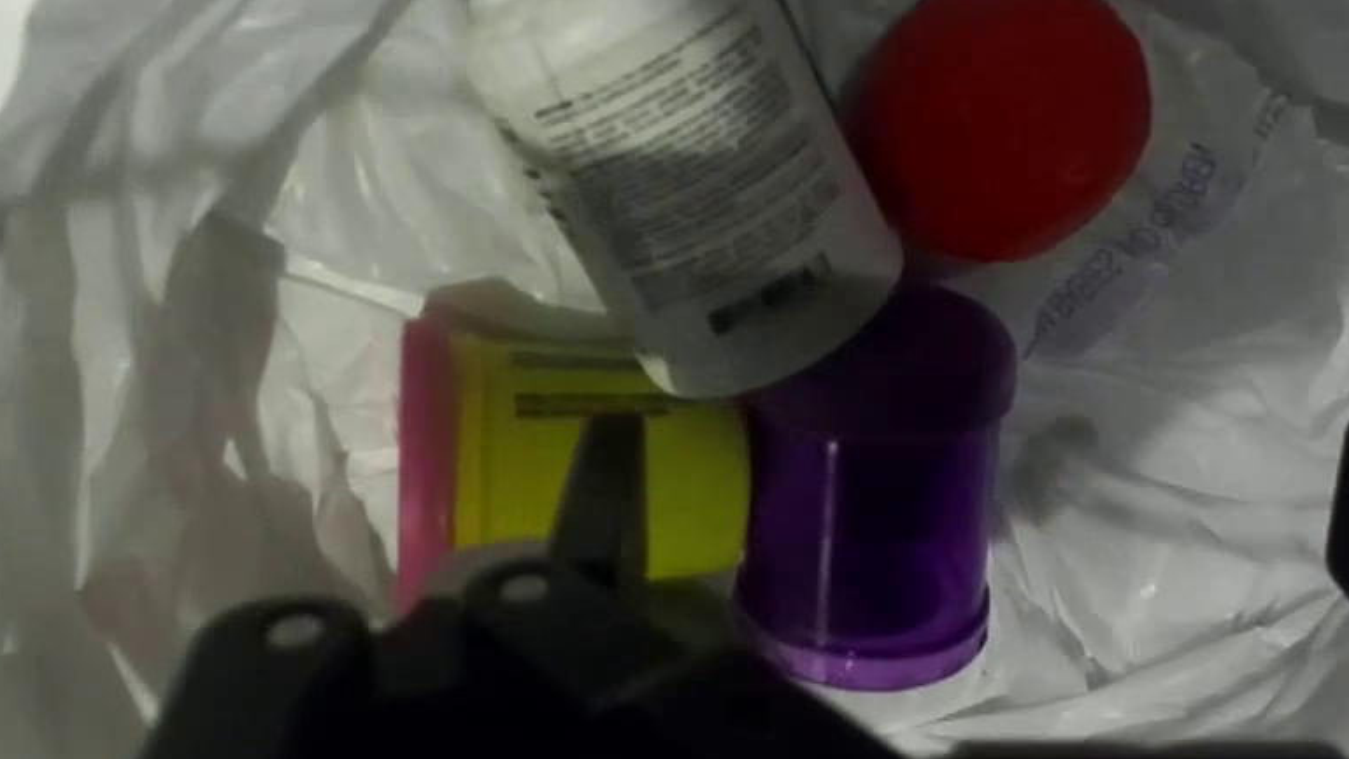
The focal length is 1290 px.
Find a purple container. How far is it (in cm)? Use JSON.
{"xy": [860, 589], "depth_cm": 20.5}
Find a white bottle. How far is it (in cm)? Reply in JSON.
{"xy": [642, 78], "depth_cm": 16.3}
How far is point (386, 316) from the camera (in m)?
0.223
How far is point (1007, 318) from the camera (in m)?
0.231
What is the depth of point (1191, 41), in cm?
21.5
